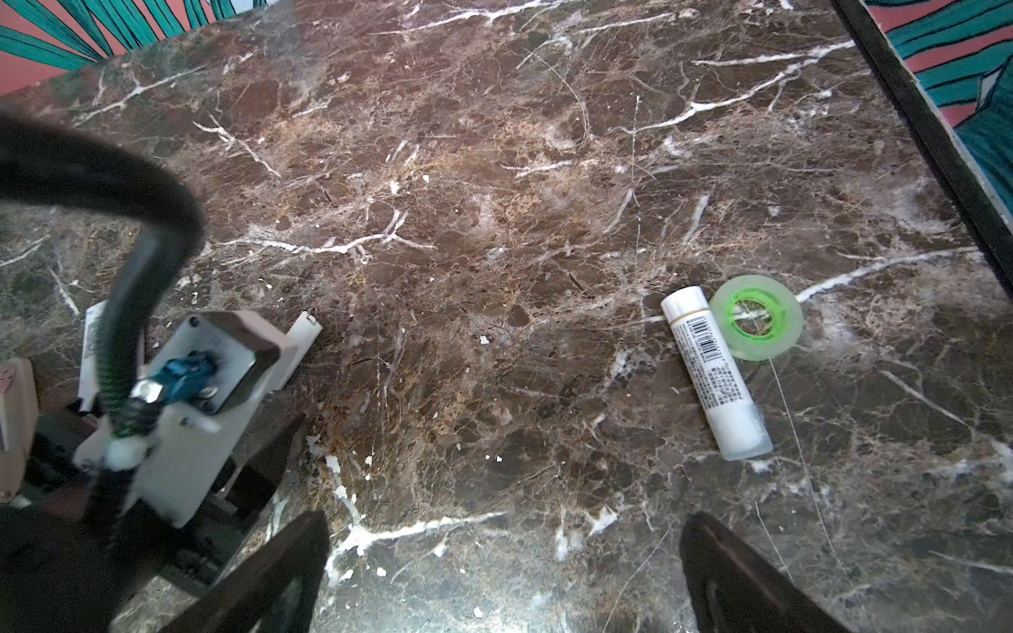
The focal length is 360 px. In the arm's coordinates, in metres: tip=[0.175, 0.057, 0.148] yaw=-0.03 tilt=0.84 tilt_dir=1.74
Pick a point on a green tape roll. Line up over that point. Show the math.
Green tape roll: pixel (775, 310)
Where the gripper would land: (547, 493)
Gap right in the image ≈ 0.146 m
Gap up in the image ≈ 0.098 m
Image right, in the arm's axes = (cos(yaw), sin(yaw)) = (cos(-0.03), sin(-0.03)) = (1.000, -0.030)
Image up, in the arm's axes = (-sin(yaw), cos(yaw)) = (0.030, 1.000)
Move = gap right × image right + gap up × image up = 0.146 × (1.000, -0.030) + 0.098 × (0.030, 1.000) = (0.149, 0.094) m
Target = tip + move = (0.175, 0.057) + (0.149, 0.094) = (0.324, 0.151) m
Distance to move = √(0.149² + 0.094²) = 0.176 m
Lined up to begin with (within 0.02 m)? 0.176 ≥ 0.02, so no
